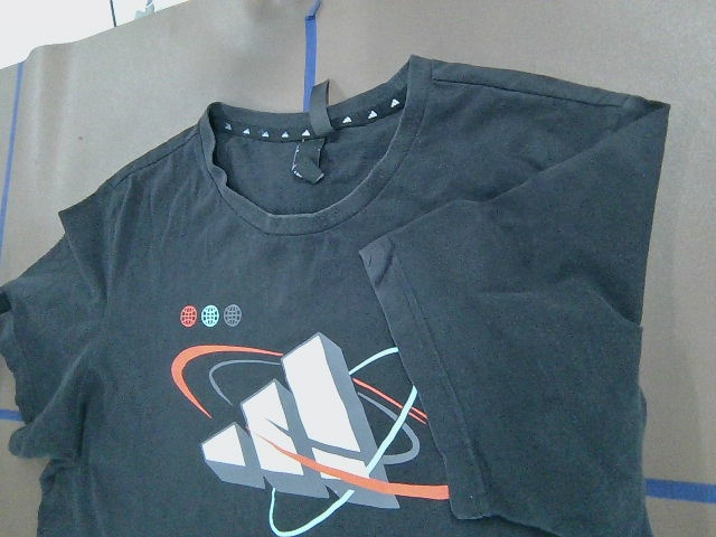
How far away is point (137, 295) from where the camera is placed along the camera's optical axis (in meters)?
0.466

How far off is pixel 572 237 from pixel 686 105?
10.0 cm

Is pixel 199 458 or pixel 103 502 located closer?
pixel 199 458

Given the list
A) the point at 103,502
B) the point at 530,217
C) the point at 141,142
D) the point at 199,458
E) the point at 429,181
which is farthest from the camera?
the point at 141,142

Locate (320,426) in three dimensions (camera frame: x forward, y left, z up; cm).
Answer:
(36.9, 2.8, -11.4)

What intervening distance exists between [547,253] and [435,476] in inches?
6.18

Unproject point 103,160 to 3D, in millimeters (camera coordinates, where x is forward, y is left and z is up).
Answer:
(517, 256, 106)

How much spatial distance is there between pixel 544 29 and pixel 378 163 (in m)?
0.141

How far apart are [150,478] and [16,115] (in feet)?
1.456

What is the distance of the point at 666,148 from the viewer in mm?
303

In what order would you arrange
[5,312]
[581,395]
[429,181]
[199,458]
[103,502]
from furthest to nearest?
1. [5,312]
2. [103,502]
3. [199,458]
4. [429,181]
5. [581,395]

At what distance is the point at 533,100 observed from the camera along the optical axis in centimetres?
33.7

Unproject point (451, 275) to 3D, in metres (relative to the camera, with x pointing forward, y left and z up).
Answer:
(0.340, -0.061, -0.006)

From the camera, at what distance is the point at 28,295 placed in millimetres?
535

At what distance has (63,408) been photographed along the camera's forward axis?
1.549 ft

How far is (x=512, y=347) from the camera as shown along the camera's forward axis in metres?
0.311

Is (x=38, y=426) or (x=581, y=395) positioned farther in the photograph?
(x=38, y=426)

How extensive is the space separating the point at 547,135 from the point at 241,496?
1.103 ft

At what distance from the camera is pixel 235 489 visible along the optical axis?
0.392 m

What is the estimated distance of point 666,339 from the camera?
0.948 ft

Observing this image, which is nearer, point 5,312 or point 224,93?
point 224,93

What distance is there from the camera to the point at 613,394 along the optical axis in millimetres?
277

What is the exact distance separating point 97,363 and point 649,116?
0.476 m
